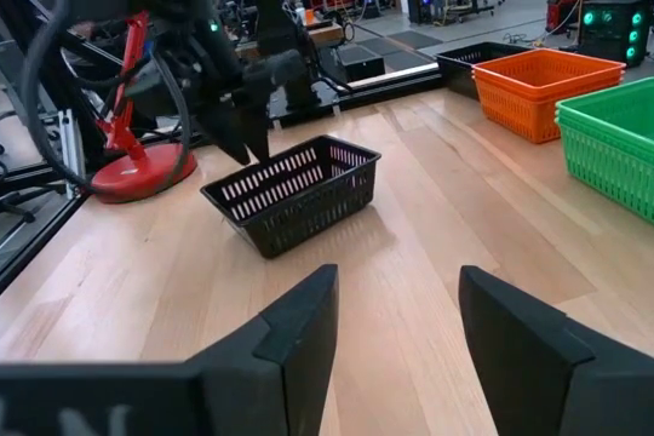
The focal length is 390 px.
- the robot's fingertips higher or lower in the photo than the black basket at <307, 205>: Lower.
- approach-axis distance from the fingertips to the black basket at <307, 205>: 23.2 cm.
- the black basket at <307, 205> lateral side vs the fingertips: Left.
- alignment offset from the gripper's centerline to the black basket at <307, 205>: 6.4 cm left, then 5.5 cm down.
